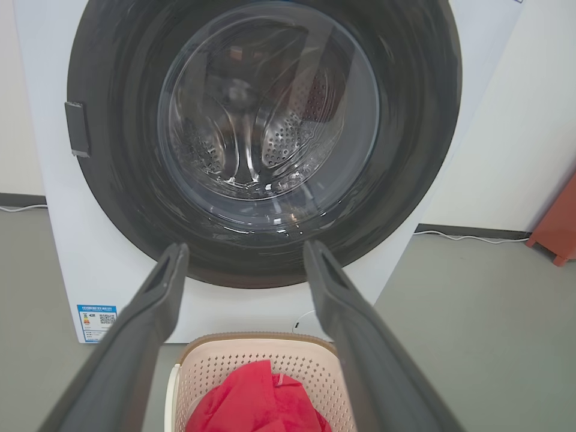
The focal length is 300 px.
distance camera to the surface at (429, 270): 107.1 cm
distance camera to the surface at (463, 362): 77.4 cm
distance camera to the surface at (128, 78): 29.8 cm
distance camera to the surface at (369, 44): 34.1 cm
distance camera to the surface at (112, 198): 35.6 cm
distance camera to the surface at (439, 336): 82.6 cm
